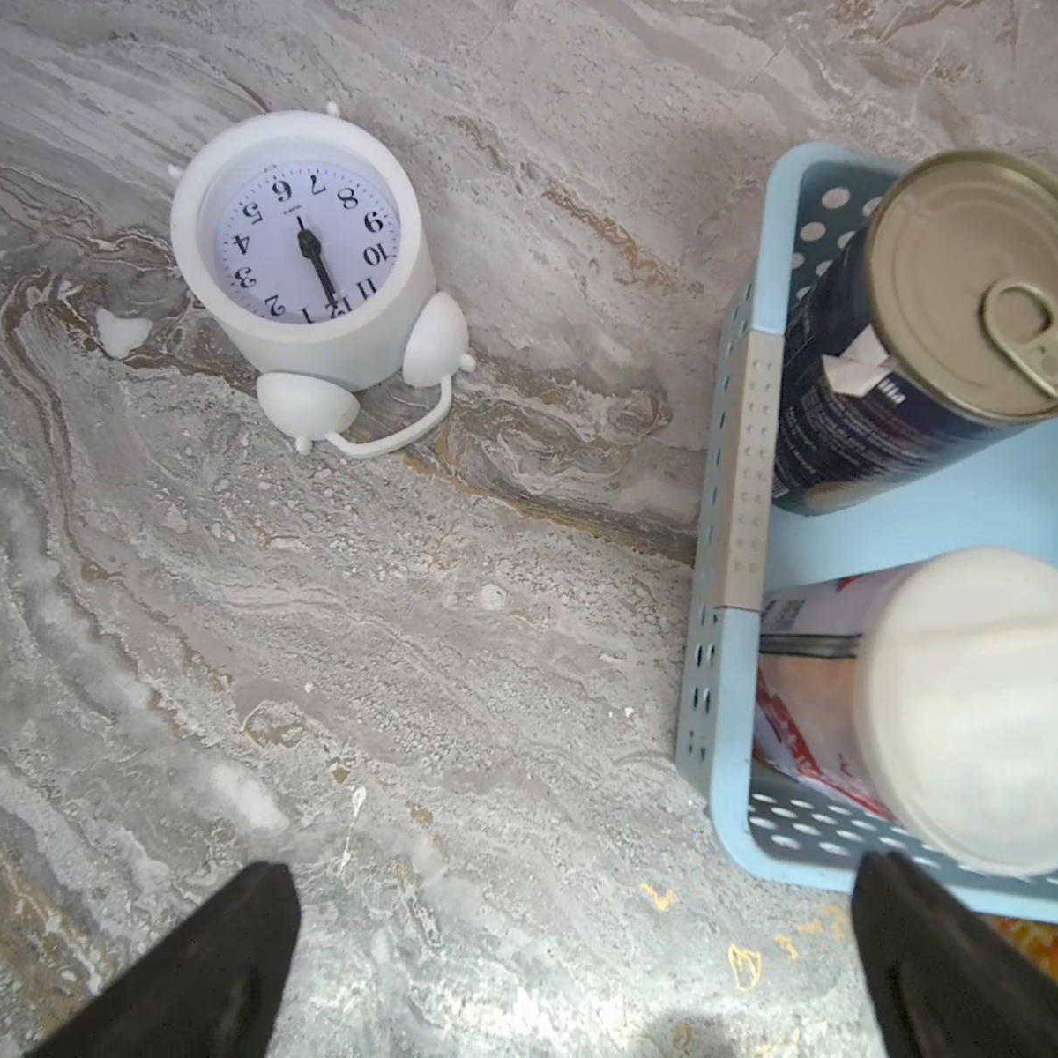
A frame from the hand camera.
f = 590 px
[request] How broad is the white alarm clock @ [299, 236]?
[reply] 0.076 m.
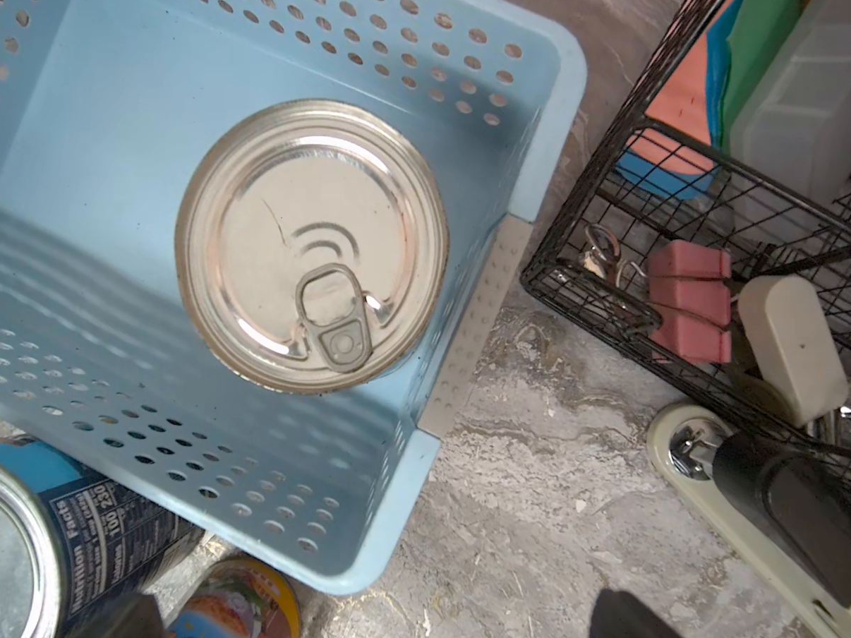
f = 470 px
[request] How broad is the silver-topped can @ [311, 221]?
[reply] 0.086 m.
